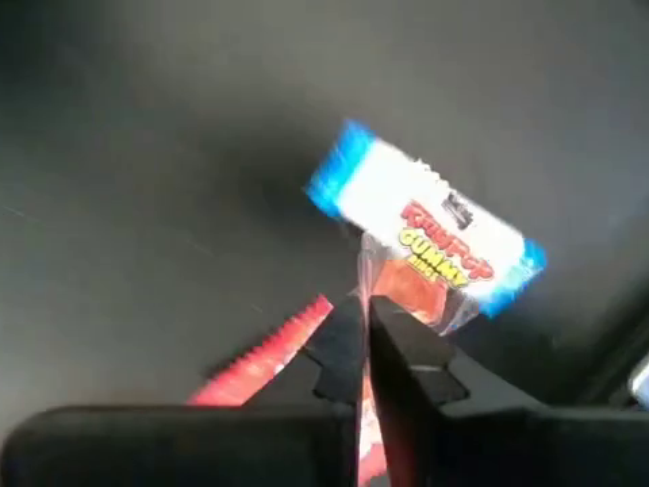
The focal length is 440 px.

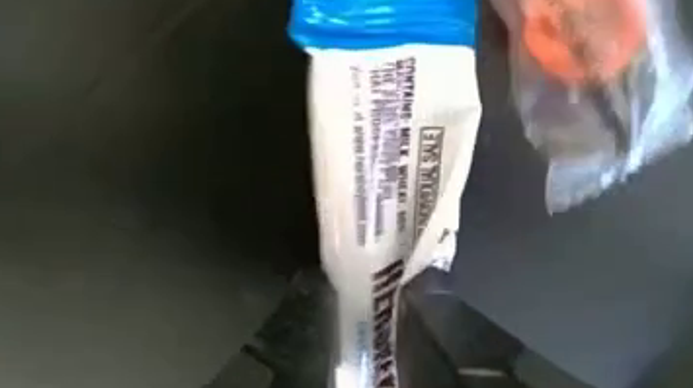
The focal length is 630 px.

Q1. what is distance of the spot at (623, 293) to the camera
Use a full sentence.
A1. The spot at (623, 293) has a depth from the camera of 5.1 inches.

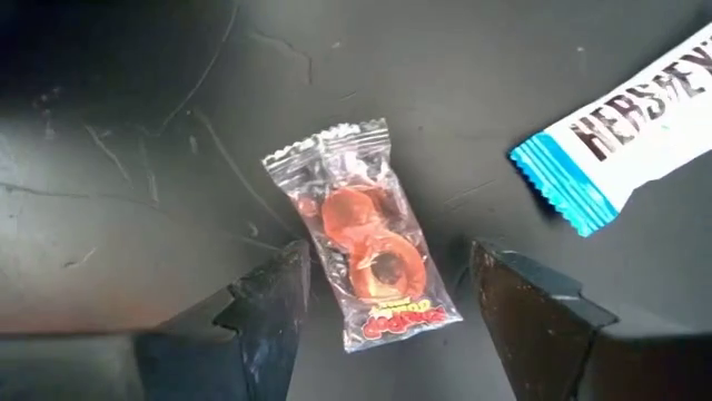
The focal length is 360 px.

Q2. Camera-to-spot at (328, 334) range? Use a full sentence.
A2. In this image, the depth of the spot at (328, 334) is roughly 4.9 inches.

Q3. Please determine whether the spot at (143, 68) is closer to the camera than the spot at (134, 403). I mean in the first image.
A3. yep

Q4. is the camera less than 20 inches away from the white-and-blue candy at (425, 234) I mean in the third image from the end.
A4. yep

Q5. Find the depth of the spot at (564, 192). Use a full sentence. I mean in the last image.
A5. The camera sees the spot at (564, 192) at a depth of 4.2 inches.

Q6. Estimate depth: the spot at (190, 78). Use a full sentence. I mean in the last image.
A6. The spot at (190, 78) is at a depth of 4.8 inches.

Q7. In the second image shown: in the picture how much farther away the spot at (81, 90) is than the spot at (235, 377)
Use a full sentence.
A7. Along the depth axis, the spot at (81, 90) lies beyond the spot at (235, 377) by 1.3 inches.

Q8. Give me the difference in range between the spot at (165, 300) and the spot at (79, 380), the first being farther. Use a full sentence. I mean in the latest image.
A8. From the viewpoint, the spot at (165, 300) is farther than the spot at (79, 380) by approximately 3.6 inches.

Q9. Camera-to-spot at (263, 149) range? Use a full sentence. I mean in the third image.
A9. Seen from the camera, the spot at (263, 149) lies at a depth of 4.8 inches.

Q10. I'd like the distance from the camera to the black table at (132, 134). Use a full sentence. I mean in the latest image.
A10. The distance between the camera and the black table at (132, 134) comes out to 4.9 inches.

